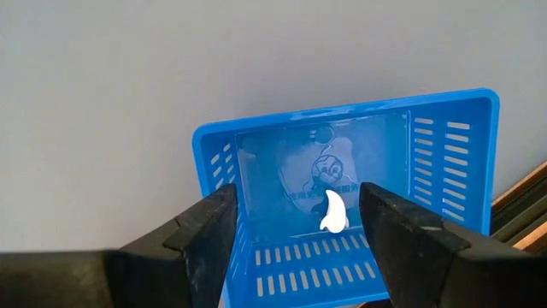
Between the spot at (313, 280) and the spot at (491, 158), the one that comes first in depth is the spot at (491, 158).
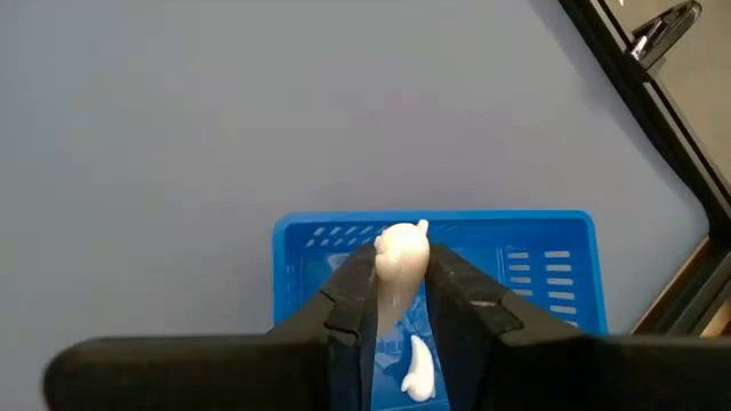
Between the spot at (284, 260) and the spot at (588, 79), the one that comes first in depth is the spot at (284, 260).
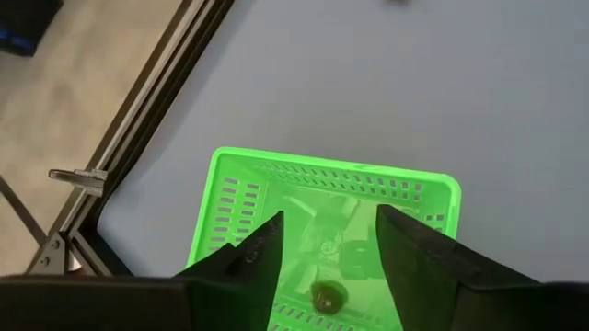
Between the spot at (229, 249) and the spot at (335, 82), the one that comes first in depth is the spot at (229, 249).
